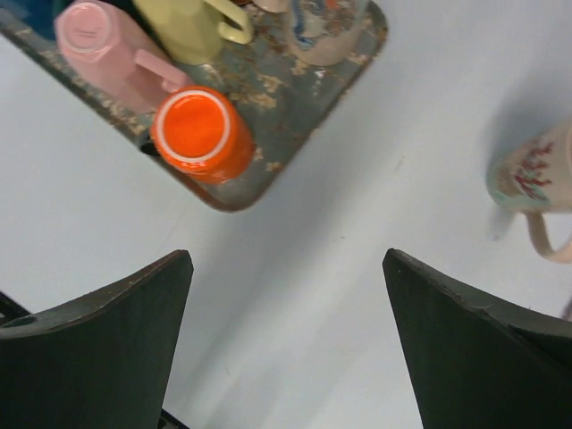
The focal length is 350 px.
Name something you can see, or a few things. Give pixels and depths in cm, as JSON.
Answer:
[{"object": "tray", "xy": [268, 115], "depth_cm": 41.5}]

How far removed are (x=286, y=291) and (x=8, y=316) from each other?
33.6 centimetres

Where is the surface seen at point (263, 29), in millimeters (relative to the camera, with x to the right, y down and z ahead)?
(-33, -227, 422)

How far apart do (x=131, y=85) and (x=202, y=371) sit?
32.3cm

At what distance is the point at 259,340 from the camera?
0.401 metres

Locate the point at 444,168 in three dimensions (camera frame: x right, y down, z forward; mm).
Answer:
(180, -56, 406)

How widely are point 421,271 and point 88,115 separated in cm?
45.1

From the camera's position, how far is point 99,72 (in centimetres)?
32.7

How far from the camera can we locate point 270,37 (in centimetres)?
42.1

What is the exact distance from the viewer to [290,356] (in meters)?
0.399

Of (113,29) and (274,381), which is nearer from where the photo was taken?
(113,29)

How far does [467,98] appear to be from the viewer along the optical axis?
410 mm

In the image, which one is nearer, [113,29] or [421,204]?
[113,29]

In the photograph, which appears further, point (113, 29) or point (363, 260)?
point (363, 260)

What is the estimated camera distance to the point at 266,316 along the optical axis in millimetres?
403

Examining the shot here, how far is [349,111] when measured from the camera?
16.30 inches

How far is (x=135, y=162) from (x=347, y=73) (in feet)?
0.906

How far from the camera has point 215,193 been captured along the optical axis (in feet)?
1.349
